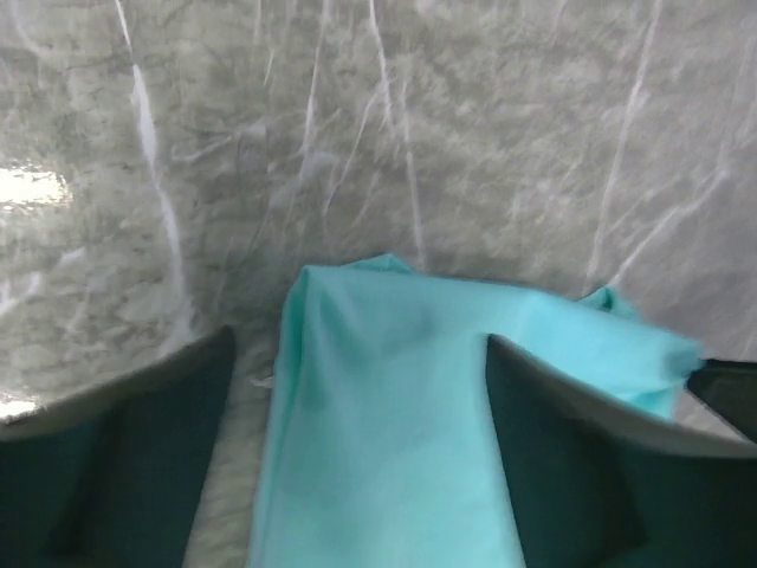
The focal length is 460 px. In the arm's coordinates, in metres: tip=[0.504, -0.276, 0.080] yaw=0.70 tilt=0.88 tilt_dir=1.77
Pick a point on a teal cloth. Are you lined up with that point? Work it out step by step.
Teal cloth: pixel (382, 476)
Where the gripper would land if it went straight down: (325, 325)
Offset right in the image ≈ 0.029 m
Offset up in the image ≈ -0.070 m
Image right, in the arm's axes = (cos(yaw), sin(yaw)) = (cos(0.70), sin(0.70)) = (0.765, 0.644)
Image up, in the arm's axes = (-sin(yaw), cos(yaw)) = (-0.644, 0.765)
Move = offset right × image right + offset up × image up = 0.029 × (0.765, 0.644) + (-0.070) × (-0.644, 0.765) = (0.067, -0.035) m
Goal = tip + move = (0.504, -0.276) + (0.067, -0.035) = (0.571, -0.311) m
Length of the move = √(0.067² + (-0.035)²) = 0.076 m
Lined up (within 0.02 m)? 0.076 ≥ 0.02, so no
